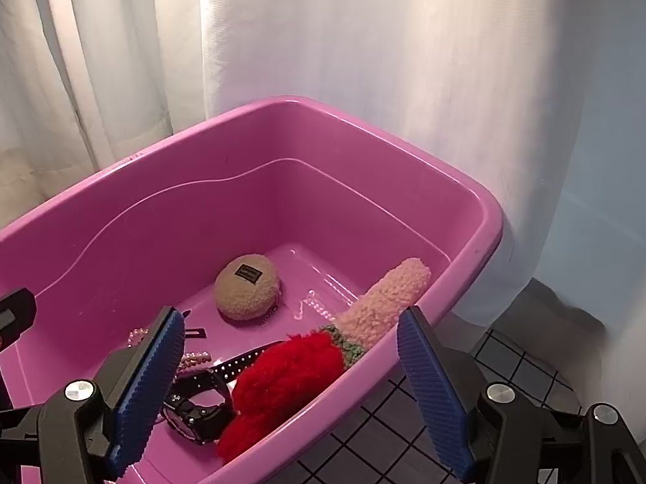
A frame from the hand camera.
If you stood in front of the camera facing into its lens, which hand would be on the side of the black watch: left or right?
right

If a flash went off at the camera, which object would its light reach first, the red flower at <289, 384> or the black watch?
the red flower

Taking image rows numbered from the bottom, is the row of the beige round puff minus the row of the black watch negative or positive?
positive

If the black watch were slid sideways to the farther side edge of the photo, which edge would it reach, left or right?
right

Assuming x increases rightward, does the pink plastic tub at <226, 223> have a larger x-coordinate than the image's centre pixel?
no

If you slide a sheet of paper up over the printed photo from its bottom edge, which of the black watch or the beige round puff gets hidden first?
the black watch

